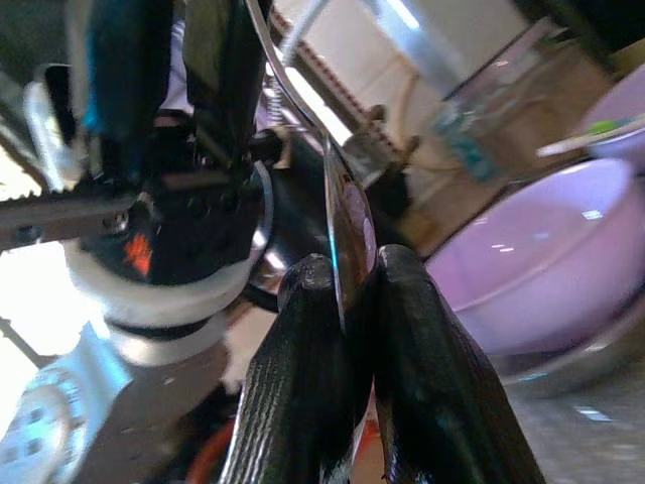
In camera coordinates, point <80, 216> has a depth of 9.2 centimeters.
In camera coordinates, point <30, 206> has a depth of 8.6 centimeters.
In camera coordinates, point <125, 293> has a depth of 12.2 centimeters.
In camera coordinates, point <532, 96> has a depth of 40.7 centimeters.
In camera coordinates, point <219, 156> has a depth of 12.0 centimeters.
